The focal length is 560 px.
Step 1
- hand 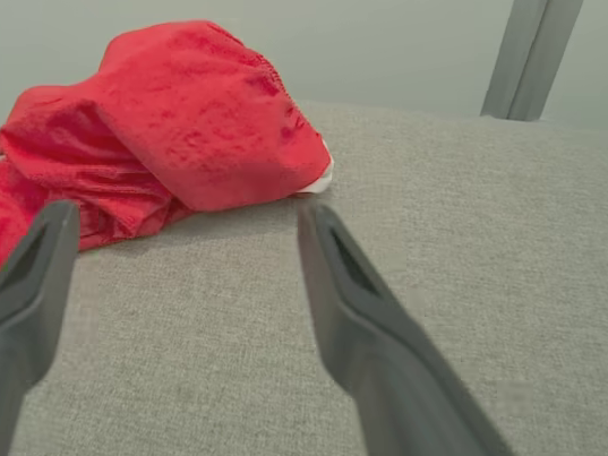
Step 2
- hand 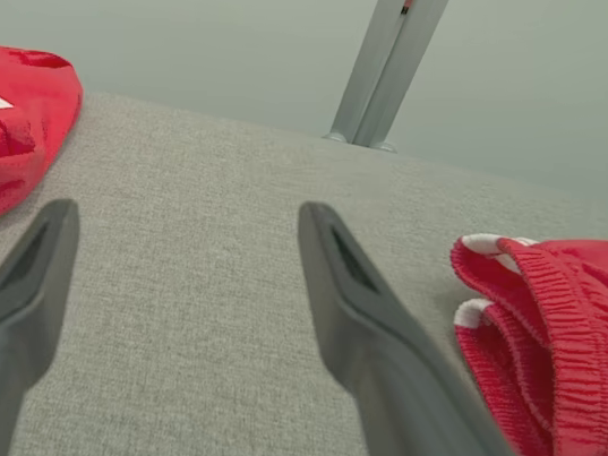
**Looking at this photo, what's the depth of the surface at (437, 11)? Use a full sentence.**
The z-distance from the camera to the surface at (437, 11) is 690 mm.

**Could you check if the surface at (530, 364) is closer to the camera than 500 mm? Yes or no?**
yes

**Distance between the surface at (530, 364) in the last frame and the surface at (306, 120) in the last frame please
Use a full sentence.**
The distance separating the surface at (530, 364) in the last frame and the surface at (306, 120) in the last frame is roughly 544 mm.

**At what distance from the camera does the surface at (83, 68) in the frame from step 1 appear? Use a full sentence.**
The camera sees the surface at (83, 68) in the frame from step 1 at a depth of 793 mm.

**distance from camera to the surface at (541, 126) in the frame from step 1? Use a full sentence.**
The surface at (541, 126) in the frame from step 1 has a depth from the camera of 499 mm.

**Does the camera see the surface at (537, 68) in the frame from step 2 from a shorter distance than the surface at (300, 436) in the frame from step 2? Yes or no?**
no

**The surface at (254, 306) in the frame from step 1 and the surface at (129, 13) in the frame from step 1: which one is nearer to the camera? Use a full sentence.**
For the surface at (254, 306) in the frame from step 1 versus the surface at (129, 13) in the frame from step 1, closer to the camera is the surface at (254, 306) in the frame from step 1.

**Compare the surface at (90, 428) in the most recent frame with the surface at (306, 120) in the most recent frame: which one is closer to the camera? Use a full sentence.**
Of the surface at (90, 428) in the most recent frame and the surface at (306, 120) in the most recent frame, the lower depth value goes to the surface at (90, 428) in the most recent frame.

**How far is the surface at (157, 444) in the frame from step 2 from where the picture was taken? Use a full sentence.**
The range from the camera to the surface at (157, 444) in the frame from step 2 is 191 mm.

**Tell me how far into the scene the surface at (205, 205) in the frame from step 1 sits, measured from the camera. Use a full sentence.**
The depth of the surface at (205, 205) in the frame from step 1 is 309 mm.

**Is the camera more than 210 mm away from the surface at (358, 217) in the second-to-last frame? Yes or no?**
yes

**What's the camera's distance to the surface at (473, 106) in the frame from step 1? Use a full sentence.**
The surface at (473, 106) in the frame from step 1 has a depth from the camera of 811 mm.

